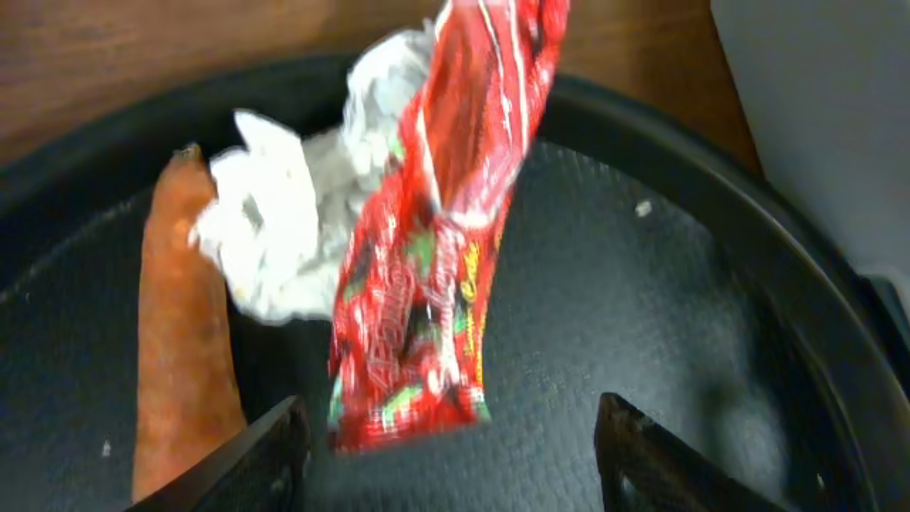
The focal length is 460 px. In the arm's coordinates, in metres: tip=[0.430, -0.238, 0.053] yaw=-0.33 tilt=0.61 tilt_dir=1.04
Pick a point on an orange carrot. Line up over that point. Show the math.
Orange carrot: at (186, 354)
Spot straight below the gripper: (433, 392)
Error right in the image ≈ -0.067 m
Error up in the image ≈ 0.010 m
Image right, in the arm's axes = (cos(yaw), sin(yaw)) = (cos(-0.33), sin(-0.33)) = (0.946, -0.324)
Image up, in the arm's axes = (-sin(yaw), cos(yaw)) = (0.324, 0.946)
Move = error right · image right + error up · image up = -0.067 · (0.946, -0.324) + 0.010 · (0.324, 0.946) = (-0.060, 0.031) m
Target = tip + move = (0.430, -0.238) + (-0.060, 0.031) = (0.370, -0.207) m
Distance to move = √((-0.060)² + 0.031²) = 0.068 m
Lined up before the move (within 0.02 m)? 0.068 ≥ 0.02, so no
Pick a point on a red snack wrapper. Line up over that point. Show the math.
Red snack wrapper: at (442, 243)
Spot straight below the gripper: (433, 392)
Error right in the image ≈ 0.001 m
Error up in the image ≈ 0.041 m
Image right, in the arm's axes = (cos(yaw), sin(yaw)) = (cos(-0.33), sin(-0.33)) = (0.946, -0.324)
Image up, in the arm's axes = (-sin(yaw), cos(yaw)) = (0.324, 0.946)
Move = error right · image right + error up · image up = 0.001 · (0.946, -0.324) + 0.041 · (0.324, 0.946) = (0.014, 0.038) m
Target = tip + move = (0.430, -0.238) + (0.014, 0.038) = (0.444, -0.200) m
Distance to move = √(0.014² + 0.038²) = 0.040 m
Lined up before the move (within 0.02 m)? 0.040 ≥ 0.02, so no
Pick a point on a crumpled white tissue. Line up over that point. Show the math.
Crumpled white tissue: at (285, 214)
Spot straight below the gripper: (433, 392)
Error right in the image ≈ -0.043 m
Error up in the image ≈ 0.050 m
Image right, in the arm's axes = (cos(yaw), sin(yaw)) = (cos(-0.33), sin(-0.33)) = (0.946, -0.324)
Image up, in the arm's axes = (-sin(yaw), cos(yaw)) = (0.324, 0.946)
Move = error right · image right + error up · image up = -0.043 · (0.946, -0.324) + 0.050 · (0.324, 0.946) = (-0.024, 0.061) m
Target = tip + move = (0.430, -0.238) + (-0.024, 0.061) = (0.406, -0.177) m
Distance to move = √((-0.024)² + 0.061²) = 0.066 m
Lined up before the move (within 0.02 m)? 0.066 ≥ 0.02, so no
